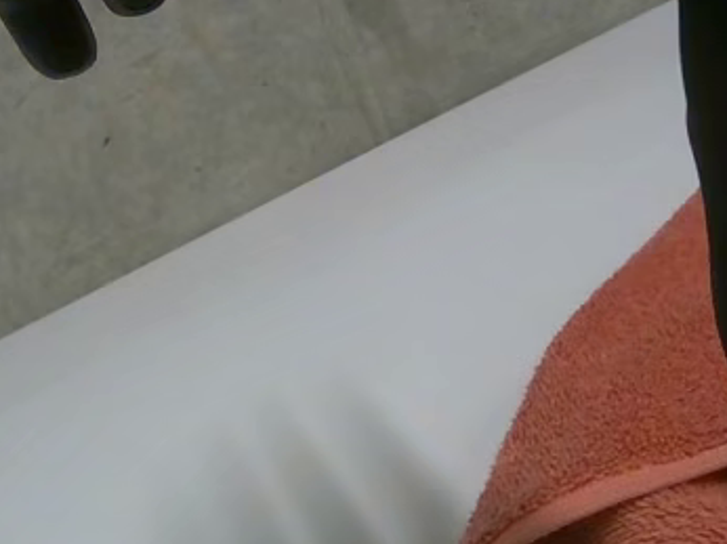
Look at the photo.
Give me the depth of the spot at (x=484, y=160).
0.560 m
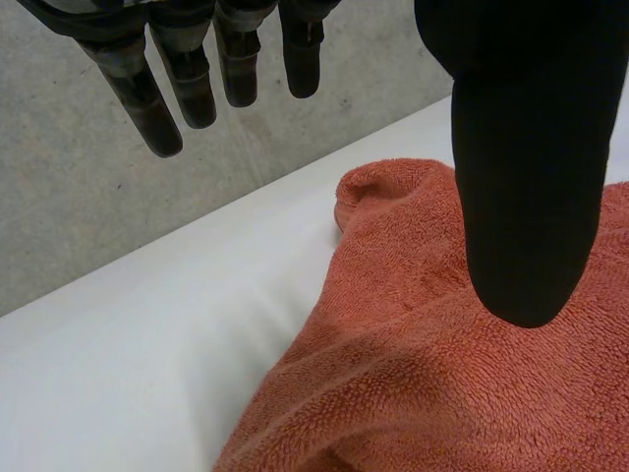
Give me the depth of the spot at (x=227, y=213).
0.615 m
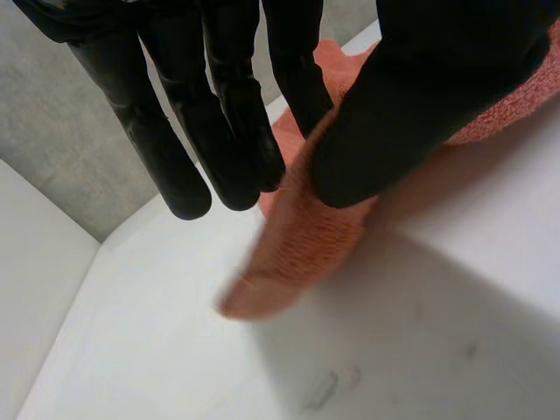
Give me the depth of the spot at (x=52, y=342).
0.407 m
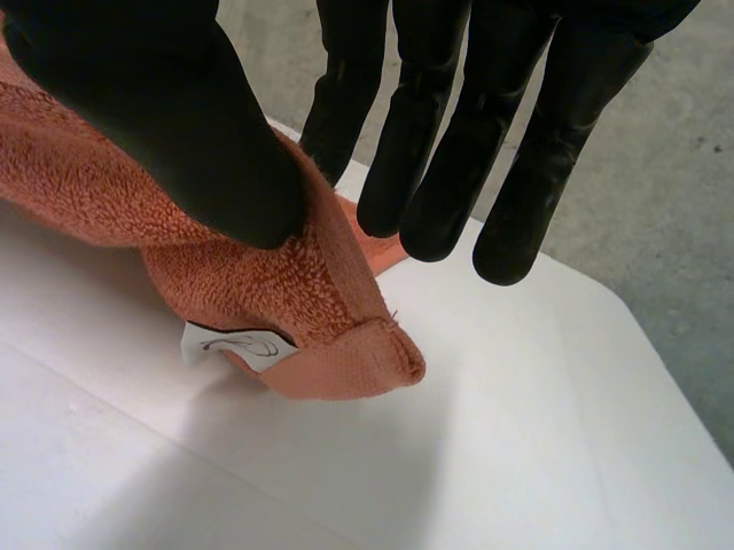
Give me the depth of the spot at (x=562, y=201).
0.608 m
